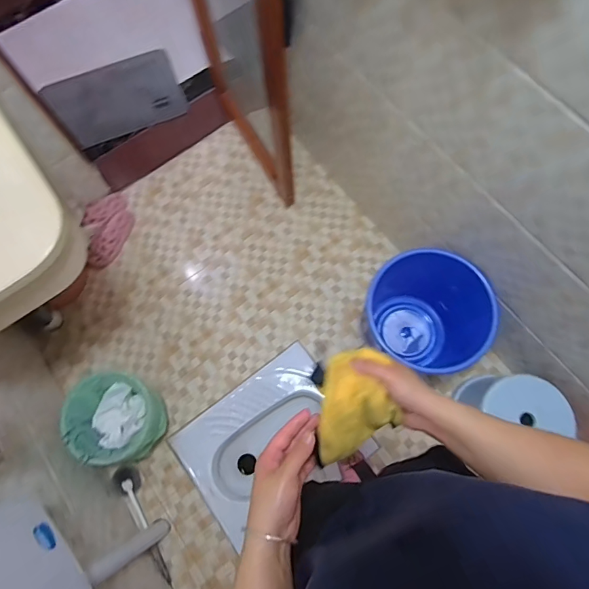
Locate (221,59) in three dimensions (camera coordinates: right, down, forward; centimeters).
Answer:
(-26.1, -84.1, 147.4)

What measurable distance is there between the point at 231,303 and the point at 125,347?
39.4 centimetres

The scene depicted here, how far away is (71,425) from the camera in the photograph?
1.188 meters

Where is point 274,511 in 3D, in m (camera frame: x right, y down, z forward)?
(-0.020, 0.221, 0.421)

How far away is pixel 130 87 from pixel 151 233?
28.14 inches

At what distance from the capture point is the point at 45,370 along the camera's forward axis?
1.423 metres

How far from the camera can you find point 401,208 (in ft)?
4.320

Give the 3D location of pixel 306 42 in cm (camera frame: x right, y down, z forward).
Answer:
(3.3, -69.7, 113.9)

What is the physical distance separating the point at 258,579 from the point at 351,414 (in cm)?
20.5

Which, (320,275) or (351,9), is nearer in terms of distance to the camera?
(351,9)

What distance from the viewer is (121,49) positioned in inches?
67.40

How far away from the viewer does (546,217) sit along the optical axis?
85.0 cm

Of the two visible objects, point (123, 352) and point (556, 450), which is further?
point (123, 352)

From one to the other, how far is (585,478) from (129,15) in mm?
2036

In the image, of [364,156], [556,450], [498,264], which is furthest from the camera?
[364,156]

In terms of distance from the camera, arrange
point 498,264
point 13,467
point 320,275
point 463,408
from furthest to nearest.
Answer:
1. point 320,275
2. point 498,264
3. point 13,467
4. point 463,408

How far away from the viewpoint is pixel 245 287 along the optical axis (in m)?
1.518

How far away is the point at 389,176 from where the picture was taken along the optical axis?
4.157 ft

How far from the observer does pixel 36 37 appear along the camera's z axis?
5.296 feet

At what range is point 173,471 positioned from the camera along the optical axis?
132.0 centimetres

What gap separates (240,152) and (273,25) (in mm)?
804

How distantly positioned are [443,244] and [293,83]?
702mm

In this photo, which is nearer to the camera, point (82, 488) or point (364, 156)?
point (82, 488)
